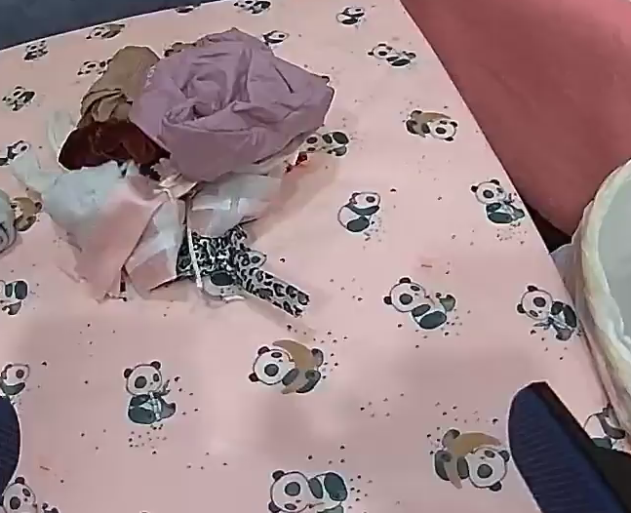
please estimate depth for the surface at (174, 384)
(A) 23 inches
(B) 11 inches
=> B
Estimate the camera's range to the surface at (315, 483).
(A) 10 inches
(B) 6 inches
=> A
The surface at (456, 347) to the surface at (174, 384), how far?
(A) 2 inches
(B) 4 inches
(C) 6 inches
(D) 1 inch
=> C
